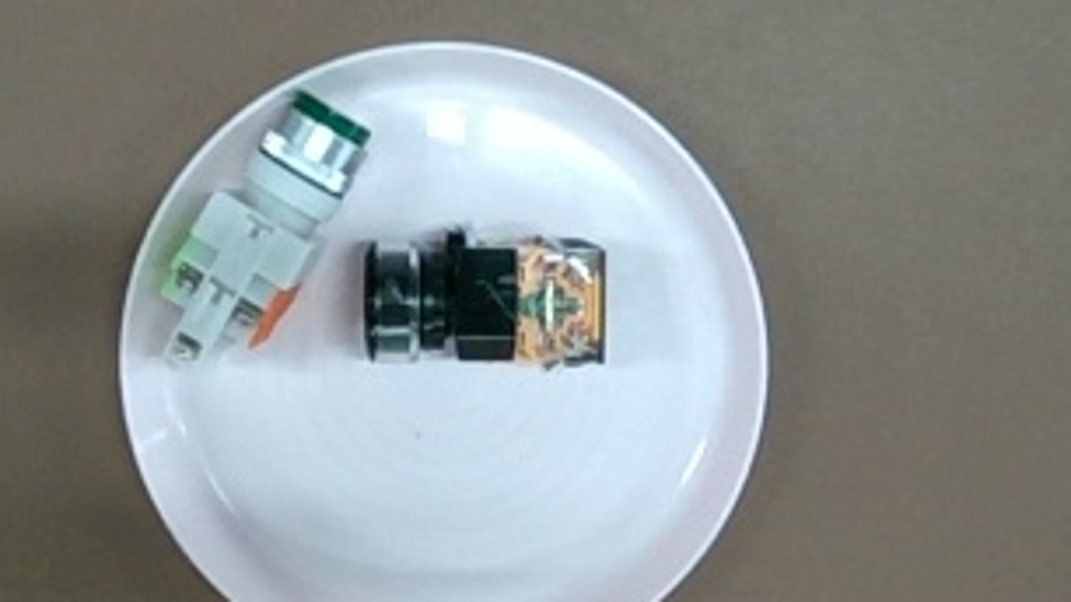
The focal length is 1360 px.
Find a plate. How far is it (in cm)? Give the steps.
Position in the image: (435, 519)
Edge pixels: (120, 362), (764, 362)
Size in pixels = 764 - 120 = 644 px
True size: about 18.5 cm
Distance = focal length * true size / size in pixels = 1360 * 18.5 / 644 = 39.1 cm
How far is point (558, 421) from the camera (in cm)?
40.6
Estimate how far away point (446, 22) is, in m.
0.39
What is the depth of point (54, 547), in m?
0.41
